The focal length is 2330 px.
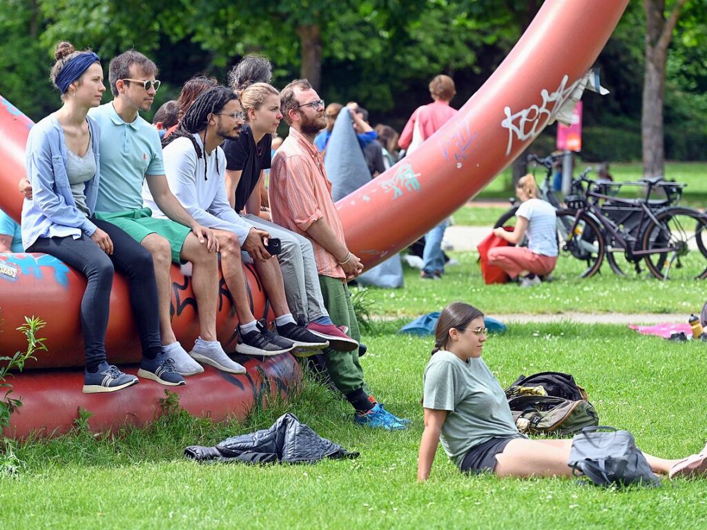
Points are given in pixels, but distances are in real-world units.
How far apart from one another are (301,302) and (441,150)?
4.67 meters

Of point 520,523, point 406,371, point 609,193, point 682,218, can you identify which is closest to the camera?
point 520,523

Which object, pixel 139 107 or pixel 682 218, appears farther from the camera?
pixel 682 218

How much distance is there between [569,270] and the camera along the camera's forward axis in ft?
99.3

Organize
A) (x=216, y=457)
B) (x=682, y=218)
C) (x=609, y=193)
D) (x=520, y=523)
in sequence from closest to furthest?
(x=520, y=523) < (x=216, y=457) < (x=609, y=193) < (x=682, y=218)

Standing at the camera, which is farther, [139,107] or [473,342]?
[139,107]

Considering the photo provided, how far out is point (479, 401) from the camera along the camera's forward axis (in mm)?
10625

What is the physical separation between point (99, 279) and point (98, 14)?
43.0m

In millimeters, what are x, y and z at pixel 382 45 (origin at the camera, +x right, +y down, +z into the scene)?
(945, -7085, 75062)

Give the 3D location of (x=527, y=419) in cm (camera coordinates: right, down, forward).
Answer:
(95, 84, 1273)

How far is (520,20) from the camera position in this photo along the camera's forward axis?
164 feet

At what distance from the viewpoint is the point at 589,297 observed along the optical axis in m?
24.7

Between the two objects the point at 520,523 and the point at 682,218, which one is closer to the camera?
the point at 520,523

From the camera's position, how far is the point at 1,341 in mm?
11242

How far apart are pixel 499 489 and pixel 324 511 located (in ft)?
2.99

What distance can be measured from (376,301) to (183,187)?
36.3 ft

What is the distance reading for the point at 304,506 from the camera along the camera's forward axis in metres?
9.73

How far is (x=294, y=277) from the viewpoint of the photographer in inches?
532

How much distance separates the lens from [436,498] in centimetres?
989

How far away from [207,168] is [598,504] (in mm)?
4280

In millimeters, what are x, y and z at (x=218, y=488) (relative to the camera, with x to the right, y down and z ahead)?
(-596, 989, 10281)

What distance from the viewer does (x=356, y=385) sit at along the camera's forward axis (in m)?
13.6

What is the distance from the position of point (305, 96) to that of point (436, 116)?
1216 cm
